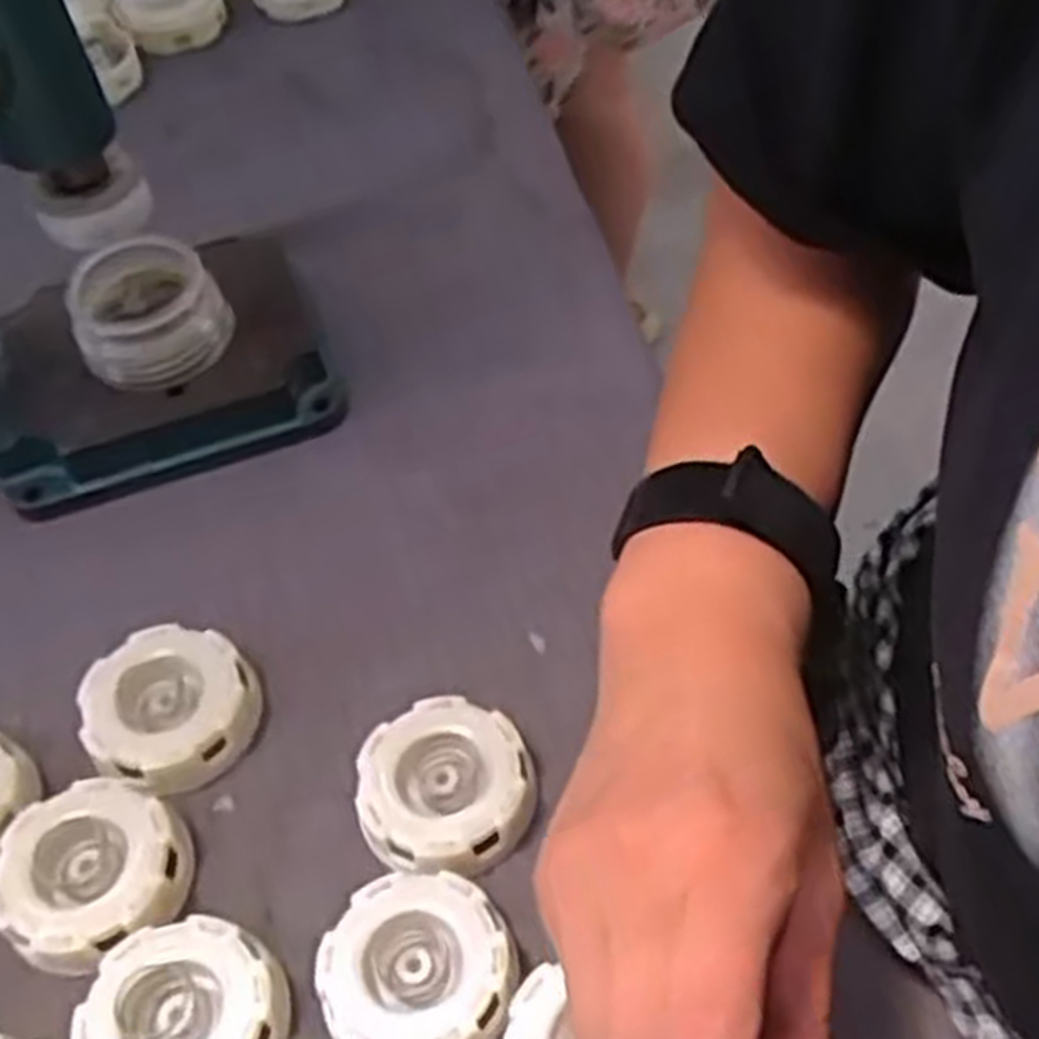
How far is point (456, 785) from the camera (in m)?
0.417
